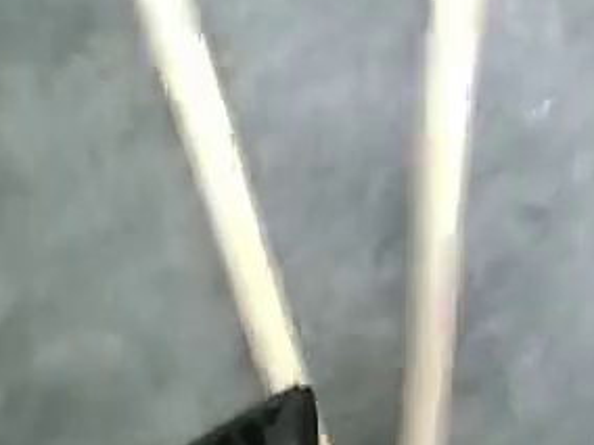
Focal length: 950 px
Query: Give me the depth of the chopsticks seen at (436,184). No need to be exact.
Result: Close to 169 millimetres.
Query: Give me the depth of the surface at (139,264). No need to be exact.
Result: Close to 150 millimetres.
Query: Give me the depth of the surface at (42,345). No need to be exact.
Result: Close to 145 millimetres.
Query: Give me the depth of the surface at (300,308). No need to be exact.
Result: Close to 159 millimetres.
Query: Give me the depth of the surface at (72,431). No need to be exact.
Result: Close to 146 millimetres.
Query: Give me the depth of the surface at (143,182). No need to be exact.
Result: Close to 150 millimetres.
